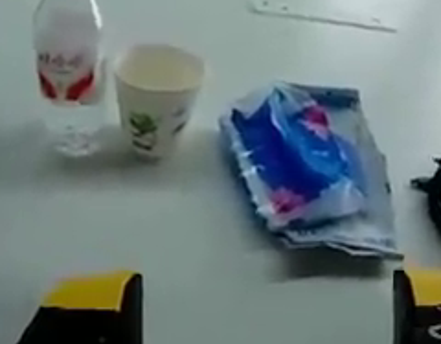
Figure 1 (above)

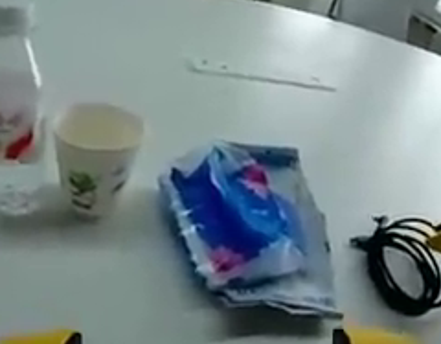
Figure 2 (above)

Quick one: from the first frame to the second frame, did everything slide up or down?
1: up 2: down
2: down

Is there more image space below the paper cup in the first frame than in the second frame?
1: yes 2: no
1: yes

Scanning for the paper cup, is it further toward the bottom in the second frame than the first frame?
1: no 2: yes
2: yes

